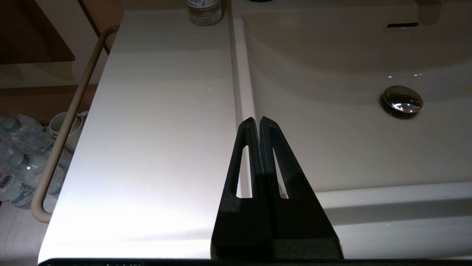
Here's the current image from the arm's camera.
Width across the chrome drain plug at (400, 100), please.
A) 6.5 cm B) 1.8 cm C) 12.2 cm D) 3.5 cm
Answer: A)
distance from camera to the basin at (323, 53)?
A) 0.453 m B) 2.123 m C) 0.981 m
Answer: A)
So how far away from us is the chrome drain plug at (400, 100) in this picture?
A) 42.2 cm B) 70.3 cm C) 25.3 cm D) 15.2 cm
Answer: A)
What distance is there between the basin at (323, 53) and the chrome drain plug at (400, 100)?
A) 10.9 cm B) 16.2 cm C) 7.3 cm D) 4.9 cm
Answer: B)
